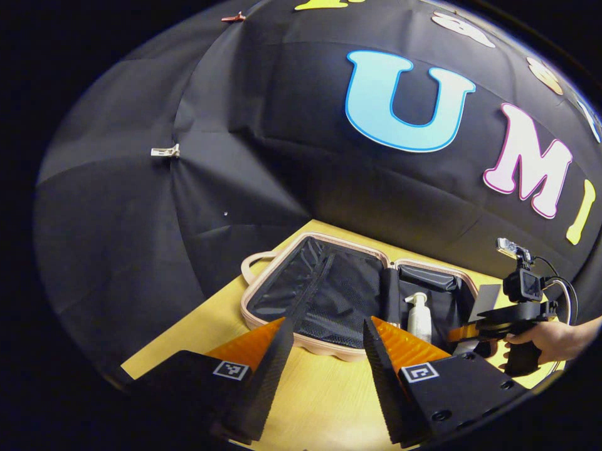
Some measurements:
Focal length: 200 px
Operator: How far is the spot at pixel (234,130) from where the picture was taken in cm? Roughly is fine. Write numbers in words.
Robot: fifty-two centimetres
Operator: Which is closer to where the photo was taken from, the spot at pixel (269,368) or the spot at pixel (383,220)?
Robot: the spot at pixel (269,368)
Operator: camera to the spot at pixel (394,368) distance pls
Answer in cm. Roughly is fine. Write numbers in words.
Robot: six centimetres
Operator: Find which of the spot at pixel (431,290) and the spot at pixel (350,312) lies farther from the camera.
Robot: the spot at pixel (431,290)
Operator: Roughly how far is the spot at pixel (234,130) from the spot at pixel (431,290) in the actual scene in cm? Roughly is fine. Write numbers in words.
Robot: seventy-four centimetres
Operator: How far from the spot at pixel (269,368) is the spot at pixel (336,377) in cm? Roughly is fine. Write numbers in words.
Robot: twenty-four centimetres
Operator: How far is the spot at pixel (336,377) from me, looking through this camera in cm? Roughly is fine. Write numbers in words.
Robot: twenty-two centimetres
